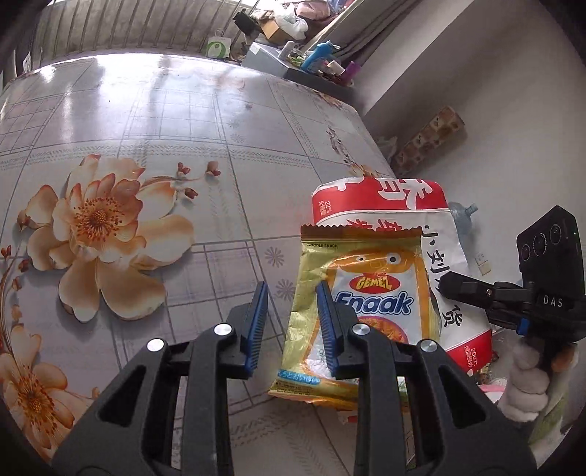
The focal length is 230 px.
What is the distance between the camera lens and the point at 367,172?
0.323m

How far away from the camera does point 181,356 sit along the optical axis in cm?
6.3

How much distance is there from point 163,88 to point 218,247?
214 mm

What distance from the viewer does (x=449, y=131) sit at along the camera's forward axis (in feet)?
3.913

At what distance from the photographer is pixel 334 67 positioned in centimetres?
99.7

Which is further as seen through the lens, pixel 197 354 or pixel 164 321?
pixel 164 321

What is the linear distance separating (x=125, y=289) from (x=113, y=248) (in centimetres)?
2.6

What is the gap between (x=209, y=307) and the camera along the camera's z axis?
0.379 ft

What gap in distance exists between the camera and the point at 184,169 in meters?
0.154

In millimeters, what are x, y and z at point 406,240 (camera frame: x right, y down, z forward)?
(59, 4, 109)

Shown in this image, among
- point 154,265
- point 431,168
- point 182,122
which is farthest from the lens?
point 431,168

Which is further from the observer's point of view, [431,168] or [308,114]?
[431,168]

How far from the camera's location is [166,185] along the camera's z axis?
0.456ft

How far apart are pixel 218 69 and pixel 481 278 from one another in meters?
1.992

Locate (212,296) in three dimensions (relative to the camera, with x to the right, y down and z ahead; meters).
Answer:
(-0.047, 0.036, 0.120)

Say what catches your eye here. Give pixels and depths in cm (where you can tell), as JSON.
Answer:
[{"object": "green logo", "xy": [219, 48], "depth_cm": 143.3}, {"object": "gold Gemez Enaak noodle-snack wrapper", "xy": [366, 304], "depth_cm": 9.5}, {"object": "white fluffy sleeve", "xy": [527, 381]}]

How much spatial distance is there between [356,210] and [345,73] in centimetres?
127.6

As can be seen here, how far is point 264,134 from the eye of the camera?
23.4 cm
